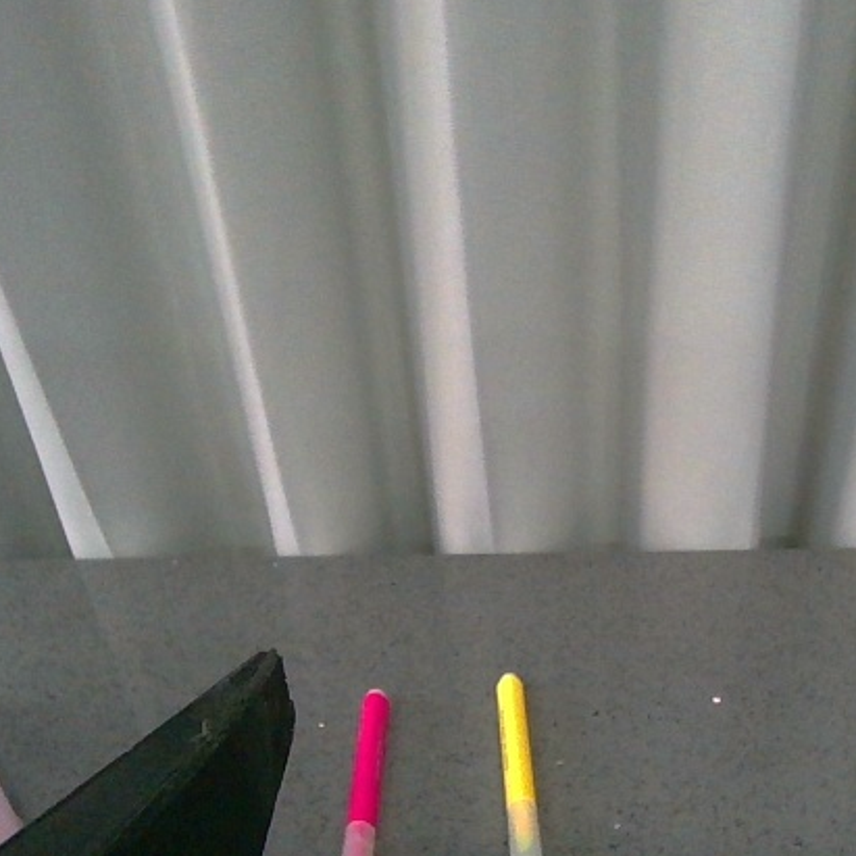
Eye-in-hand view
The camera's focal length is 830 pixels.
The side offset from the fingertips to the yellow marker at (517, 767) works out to 2.6cm to the left.
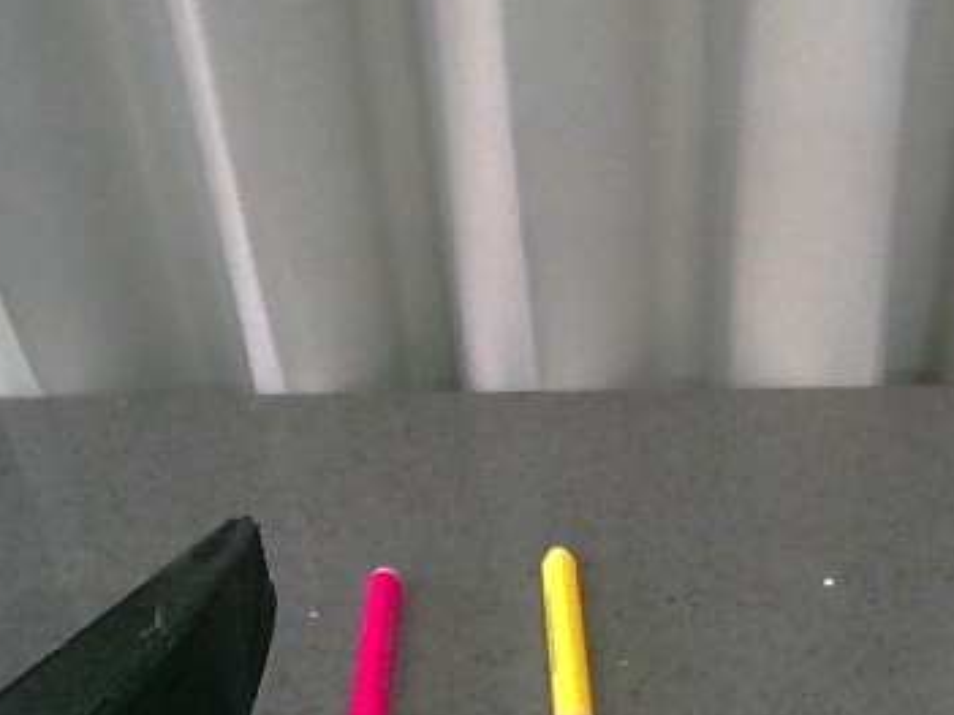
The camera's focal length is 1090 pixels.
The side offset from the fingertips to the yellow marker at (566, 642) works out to 2.6cm to the left.
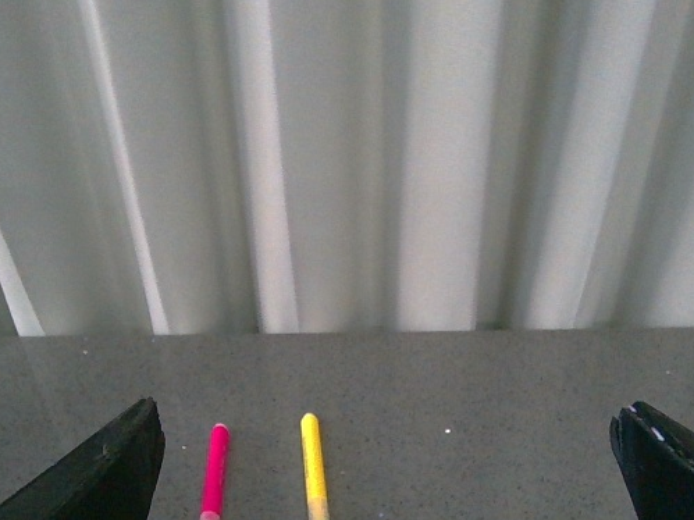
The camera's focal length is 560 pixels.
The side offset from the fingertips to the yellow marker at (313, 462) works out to 2.6cm to the left.
